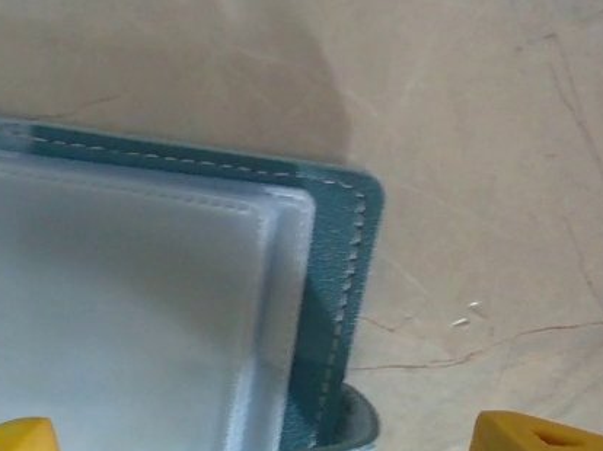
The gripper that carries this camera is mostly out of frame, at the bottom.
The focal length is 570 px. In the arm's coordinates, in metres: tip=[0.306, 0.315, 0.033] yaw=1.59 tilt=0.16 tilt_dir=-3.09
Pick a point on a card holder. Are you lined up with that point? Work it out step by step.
Card holder: pixel (152, 296)
Where the gripper would land: (263, 447)
Gap right in the image ≈ -0.020 m
Gap up in the image ≈ 0.019 m
Image right, in the arm's axes = (cos(yaw), sin(yaw)) = (cos(1.59), sin(1.59)) = (-0.019, 1.000)
Image up, in the arm's axes = (-sin(yaw), cos(yaw)) = (-1.000, -0.019)
Move = gap right · image right + gap up · image up = -0.020 · (-0.019, 1.000) + 0.019 · (-1.000, -0.019) = (-0.019, -0.020) m
New position = tip + move = (0.306, 0.315) + (-0.019, -0.020) = (0.287, 0.295) m
Length of the move = √((-0.019)² + (-0.020)²) = 0.028 m
Lined up (within 0.02 m)? 0.028 ≥ 0.02, so no
